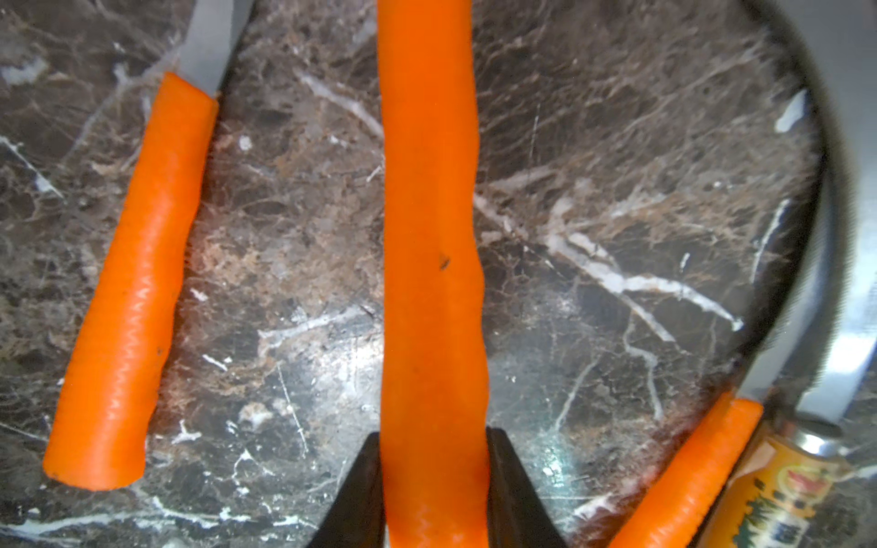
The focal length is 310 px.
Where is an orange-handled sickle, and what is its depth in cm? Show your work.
Position in the image: (96, 455)
Edges: (88, 488), (189, 84)
Apparent size = √((189 - 88)² + (488 - 84)²) = 416 px
Physical size ≈ 14.2 cm
Depth = focal length × physical size / apparent size = 310 × 14.2 / 416 = 10.6 cm
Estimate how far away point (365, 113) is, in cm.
9.6
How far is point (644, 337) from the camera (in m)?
0.117
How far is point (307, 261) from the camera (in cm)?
11.0
